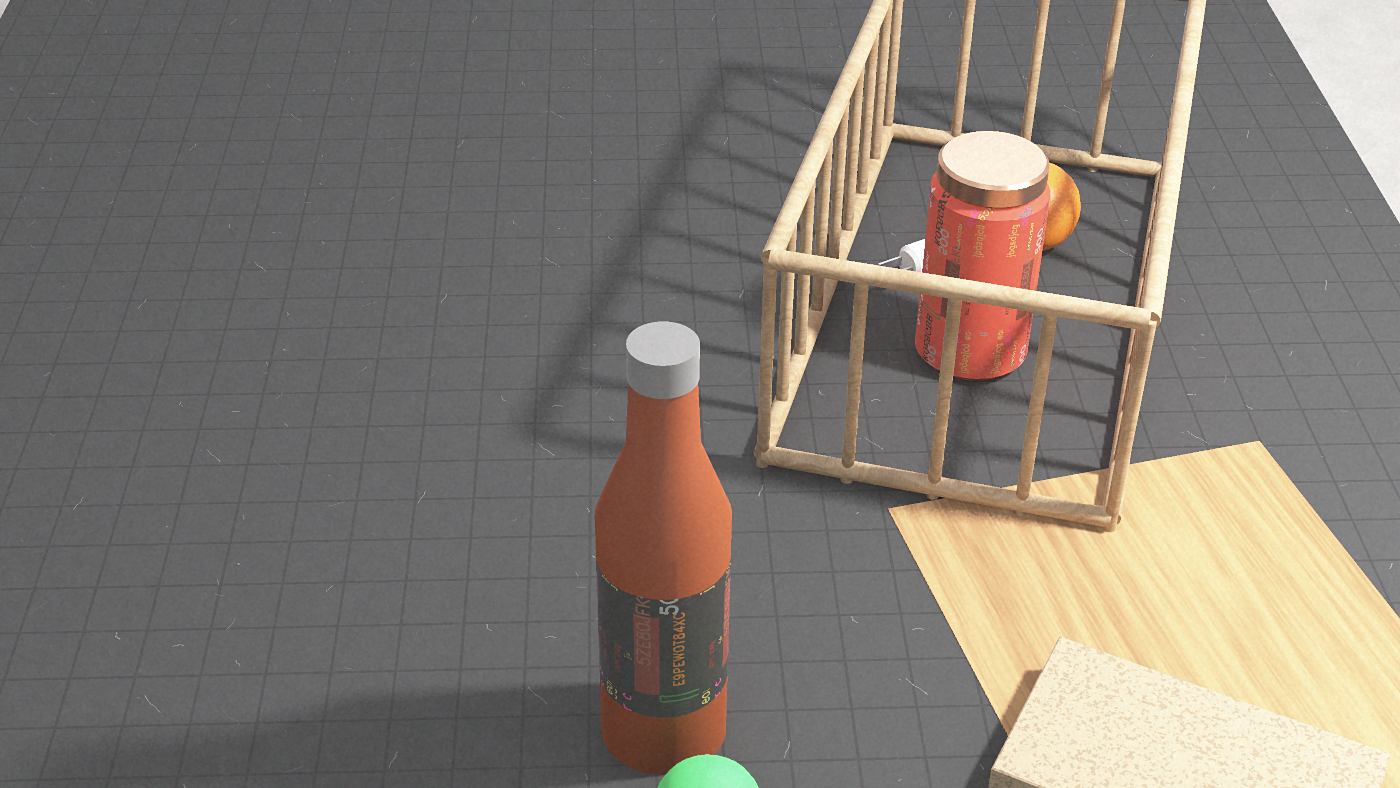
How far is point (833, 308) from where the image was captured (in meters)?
1.185

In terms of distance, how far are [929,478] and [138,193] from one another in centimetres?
58.8

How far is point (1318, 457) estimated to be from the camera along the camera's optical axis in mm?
1077

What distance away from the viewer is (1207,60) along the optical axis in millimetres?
1441

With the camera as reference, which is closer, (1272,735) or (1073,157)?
(1272,735)

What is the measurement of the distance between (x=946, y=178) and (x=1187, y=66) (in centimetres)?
18.8

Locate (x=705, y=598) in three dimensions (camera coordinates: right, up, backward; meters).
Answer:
(0.002, -0.089, -0.828)

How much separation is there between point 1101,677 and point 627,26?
74.7cm

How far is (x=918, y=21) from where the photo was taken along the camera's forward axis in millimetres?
1486

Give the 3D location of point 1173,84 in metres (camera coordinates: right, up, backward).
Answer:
(0.352, 0.230, -1.412)

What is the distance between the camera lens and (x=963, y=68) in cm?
129.1

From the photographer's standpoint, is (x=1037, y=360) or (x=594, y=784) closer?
(x=594, y=784)

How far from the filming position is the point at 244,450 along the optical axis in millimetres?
1072

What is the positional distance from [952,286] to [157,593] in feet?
1.436

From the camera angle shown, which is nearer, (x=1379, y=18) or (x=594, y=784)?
(x=594, y=784)

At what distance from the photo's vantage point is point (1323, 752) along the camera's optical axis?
875 mm

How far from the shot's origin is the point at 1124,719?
0.889 metres

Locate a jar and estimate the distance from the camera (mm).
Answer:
(984, 245), 1062 mm
